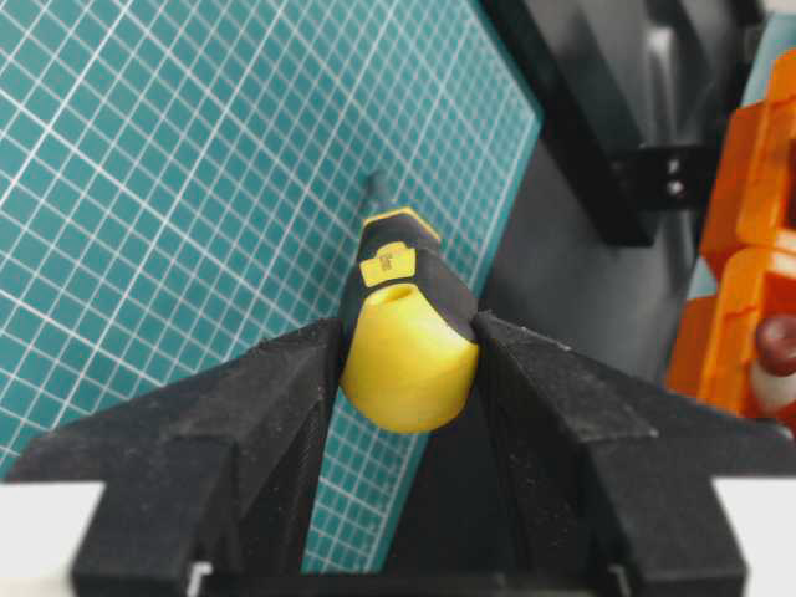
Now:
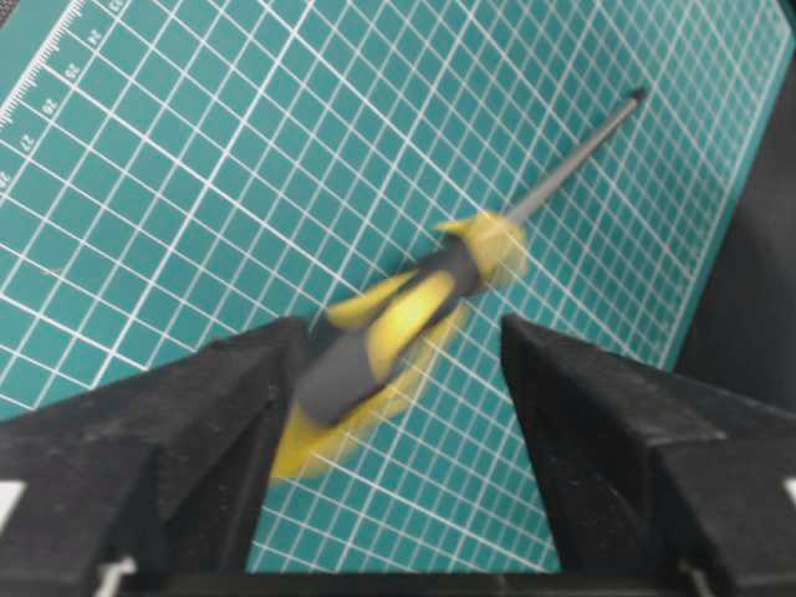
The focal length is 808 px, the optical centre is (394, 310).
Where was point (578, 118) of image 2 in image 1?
[335, 197]
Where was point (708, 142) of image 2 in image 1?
[460, 214]
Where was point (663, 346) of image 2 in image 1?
hidden
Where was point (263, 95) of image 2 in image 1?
[17, 184]
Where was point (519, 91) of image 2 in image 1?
[276, 174]
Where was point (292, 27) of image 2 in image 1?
[47, 124]
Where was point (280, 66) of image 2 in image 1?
[35, 158]
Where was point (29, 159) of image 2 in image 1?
out of view
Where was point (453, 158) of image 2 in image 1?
[212, 235]
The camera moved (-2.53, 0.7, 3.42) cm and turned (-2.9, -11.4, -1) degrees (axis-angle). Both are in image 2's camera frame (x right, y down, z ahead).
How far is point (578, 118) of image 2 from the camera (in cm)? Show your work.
Match in image 1: (335, 197)
Lens distortion: small
Without the rotation = (335, 197) rotated by (2.9, 11.4, 1) degrees = (499, 154)
Shift in x = 499 - 578 = -79 px
Pixels from centre = 499 - 394 = 105 px
Depth = (focal length × move right - pixels from centre × move ahead) / shift = (808 × (-2.53) - 105 × 3.42) / (-79) = (-2044.24 - 359.1) / (-79) = -2403.34 / (-79) = 30.4 cm
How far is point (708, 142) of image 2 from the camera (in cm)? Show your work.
Match in image 1: (460, 214)
Lens distortion: small
Without the rotation = (460, 214) rotated by (2.9, 11.4, 1) degrees = (630, 170)
Shift in x = 630 - 708 = -78 px
Pixels from centre = 630 - 394 = 236 px
Depth = (focal length × move right - pixels from centre × move ahead) / shift = (808 × (-2.53) - 236 × 3.42) / (-78) = (-2044.24 - 807.12) / (-78) = -2851.36 / (-78) = 36.6 cm
